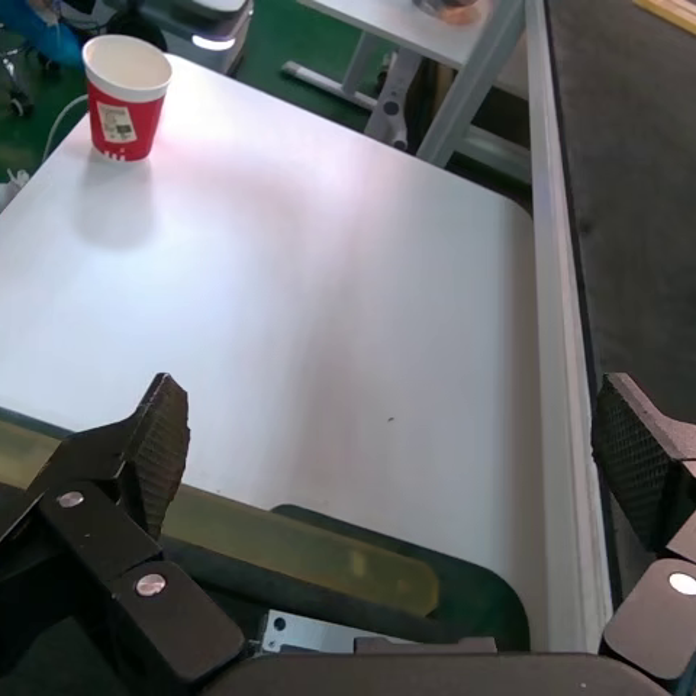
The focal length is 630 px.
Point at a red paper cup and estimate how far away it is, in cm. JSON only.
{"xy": [125, 87], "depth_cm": 61.6}
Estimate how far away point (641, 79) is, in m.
0.727
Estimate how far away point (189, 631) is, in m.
0.074
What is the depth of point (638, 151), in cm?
60.8
